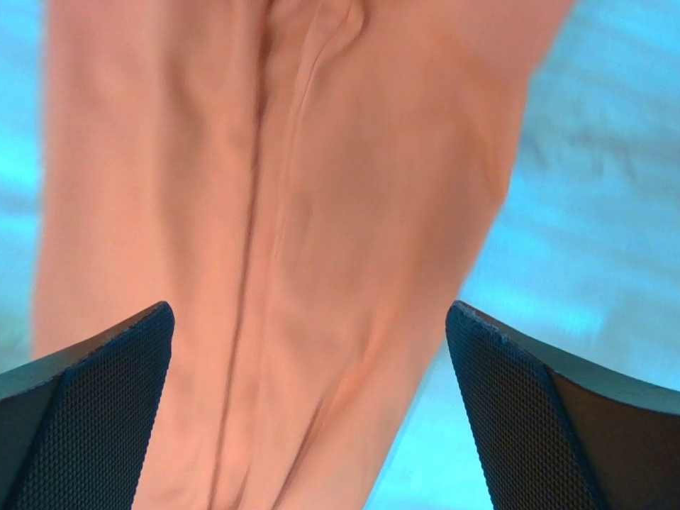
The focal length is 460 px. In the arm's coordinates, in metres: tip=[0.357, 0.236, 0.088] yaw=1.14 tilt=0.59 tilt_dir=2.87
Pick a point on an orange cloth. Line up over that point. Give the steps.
Orange cloth: at (283, 133)
Spot straight below the gripper: (331, 243)
Gap right in the image ≈ -0.022 m
Gap up in the image ≈ 0.052 m
Image right, in the arm's axes = (cos(yaw), sin(yaw)) = (cos(1.14), sin(1.14)) = (0.418, 0.909)
Image up, in the arm's axes = (-sin(yaw), cos(yaw)) = (-0.909, 0.418)
Move = gap right * image right + gap up * image up = -0.022 * (0.418, 0.909) + 0.052 * (-0.909, 0.418) = (-0.056, 0.002) m
Goal = tip + move = (0.357, 0.236) + (-0.056, 0.002) = (0.301, 0.238) m
Distance to move = sqrt((-0.056)^2 + 0.002^2) = 0.056 m
Lined up already (within 0.02 m)? 0.056 >= 0.02, so no
